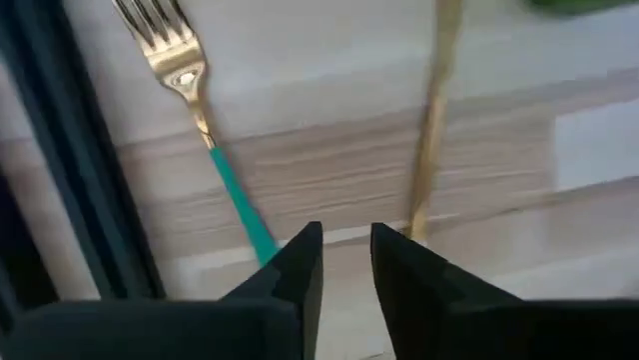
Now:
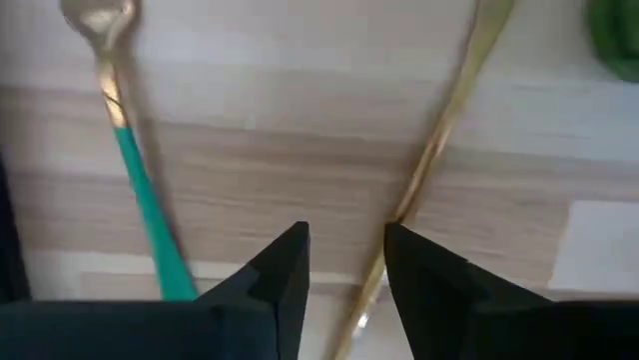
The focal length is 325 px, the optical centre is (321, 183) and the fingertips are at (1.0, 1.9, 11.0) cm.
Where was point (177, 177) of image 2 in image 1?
[257, 178]
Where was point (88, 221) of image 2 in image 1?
[199, 229]
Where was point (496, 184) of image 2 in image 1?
[492, 120]
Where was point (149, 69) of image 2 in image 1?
[225, 104]
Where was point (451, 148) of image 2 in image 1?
[450, 102]
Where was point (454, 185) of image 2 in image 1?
[460, 130]
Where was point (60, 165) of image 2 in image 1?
[173, 192]
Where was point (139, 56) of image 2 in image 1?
[214, 98]
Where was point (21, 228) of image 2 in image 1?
[152, 247]
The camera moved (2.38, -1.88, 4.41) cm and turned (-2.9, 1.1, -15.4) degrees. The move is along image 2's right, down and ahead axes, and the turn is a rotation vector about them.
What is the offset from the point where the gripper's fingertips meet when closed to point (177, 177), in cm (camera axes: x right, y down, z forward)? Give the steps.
Same point in image 1: (257, 178)
Lens distortion: small
Corrected for the turn = (257, 178) rotated by (2.9, -1.1, 15.4) degrees = (256, 144)
Shift in x = 256 − 177 = 79 px
Pixels from centre = 256 − 321 = -65 px
Depth = (focal length × move right − pixels from centre × move ahead) / shift = (325 × 2.38 − (-65) × 4.41) / 79 = (773.5 − (-286.65)) / 79 = 1060.15 / 79 = 13.4 cm
Right of the camera = (x − centre x) × depth / focal length = (177 − 321) × 13.4 / 325 = -5.9 cm
Down from the camera = (y − centre y) × depth / focal length = (177 − 183) × 13.4 / 325 = -0.2 cm
From the fingertips = (right, down, depth) − fingertips = (-5.9, -0.2, 13.4) − (1.0, 1.9, 11.0) = (-6.9, -2.1, 2.4) cm
Would closing now pinch that exact spot? no
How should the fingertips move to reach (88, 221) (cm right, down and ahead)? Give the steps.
Same point in image 1: (199, 229)
Lens distortion: small
Corrected for the turn = (199, 229) rotated by (2.9, -1.1, 15.4) degrees = (187, 178)
Shift in x = 187 − 88 = 99 px
Pixels from centre = 187 − 321 = -134 px
Depth = (focal length × move right − pixels from centre × move ahead) / shift = (325 × 2.38 − (-134) × 4.41) / 99 = (773.5 − (-590.94)) / 99 = 1364.44 / 99 = 13.8 cm
Right of the camera ≈ -10.1 cm
Down from the camera ≈ 1.6 cm
From the fingertips = (right, down, depth) − fingertips = (-10.1, 1.6, 13.8) − (1.0, 1.9, 11.0) = (-11.1, -0.3, 2.8) cm
Would closing now pinch that exact spot? no
